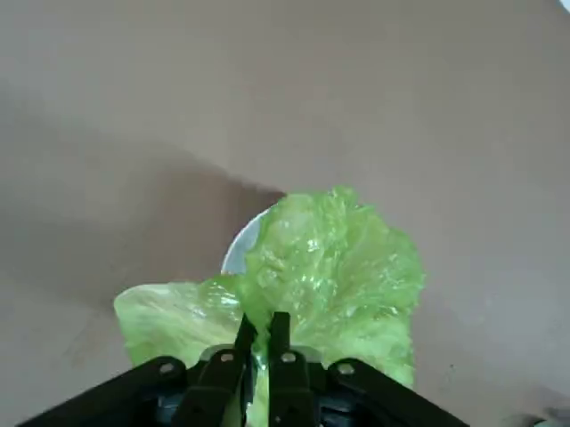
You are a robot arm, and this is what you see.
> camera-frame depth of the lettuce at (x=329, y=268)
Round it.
15 centimetres
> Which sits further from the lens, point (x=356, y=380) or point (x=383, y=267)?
point (x=383, y=267)
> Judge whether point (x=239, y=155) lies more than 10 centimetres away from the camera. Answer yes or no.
yes
